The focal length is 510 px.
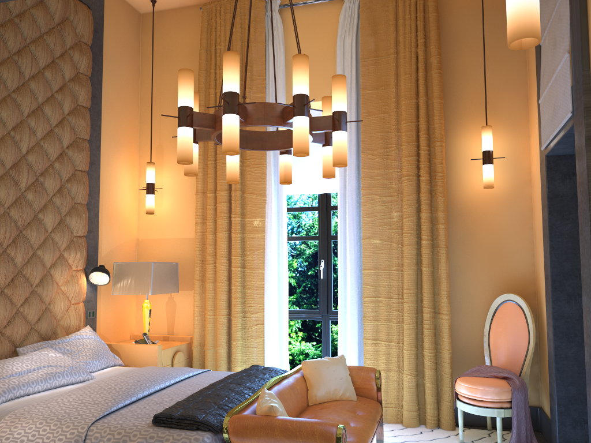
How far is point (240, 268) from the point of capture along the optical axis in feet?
16.1

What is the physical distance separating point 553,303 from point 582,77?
1.63 metres

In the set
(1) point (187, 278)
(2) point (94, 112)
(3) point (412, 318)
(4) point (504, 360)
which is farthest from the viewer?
(1) point (187, 278)

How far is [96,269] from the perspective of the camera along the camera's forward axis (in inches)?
179

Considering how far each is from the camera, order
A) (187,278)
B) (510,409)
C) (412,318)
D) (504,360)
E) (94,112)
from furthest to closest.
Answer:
(187,278)
(94,112)
(412,318)
(504,360)
(510,409)

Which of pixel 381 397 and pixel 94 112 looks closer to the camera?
pixel 381 397

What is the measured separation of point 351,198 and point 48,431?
9.93ft

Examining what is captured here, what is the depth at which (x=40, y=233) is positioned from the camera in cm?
404

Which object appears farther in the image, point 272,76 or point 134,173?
point 134,173

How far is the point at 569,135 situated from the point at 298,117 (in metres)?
1.71

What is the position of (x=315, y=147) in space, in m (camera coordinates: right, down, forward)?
(0.21, -0.87, 5.23)

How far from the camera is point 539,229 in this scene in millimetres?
4153

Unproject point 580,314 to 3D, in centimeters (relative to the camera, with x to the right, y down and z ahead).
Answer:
(197, 57, 353)

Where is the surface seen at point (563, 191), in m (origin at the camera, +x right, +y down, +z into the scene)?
(1.90, -0.29, 3.62)

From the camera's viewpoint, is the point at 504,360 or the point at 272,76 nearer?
the point at 504,360

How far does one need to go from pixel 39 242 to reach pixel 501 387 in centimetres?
370

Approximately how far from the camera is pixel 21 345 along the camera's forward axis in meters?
3.86

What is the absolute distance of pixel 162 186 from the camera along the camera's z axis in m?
5.44

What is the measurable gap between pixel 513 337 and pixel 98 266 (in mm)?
3628

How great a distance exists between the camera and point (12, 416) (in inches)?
113

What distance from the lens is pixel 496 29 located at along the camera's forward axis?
15.1ft

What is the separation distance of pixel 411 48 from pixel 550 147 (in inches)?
66.8

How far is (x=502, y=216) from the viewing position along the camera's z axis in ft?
14.7
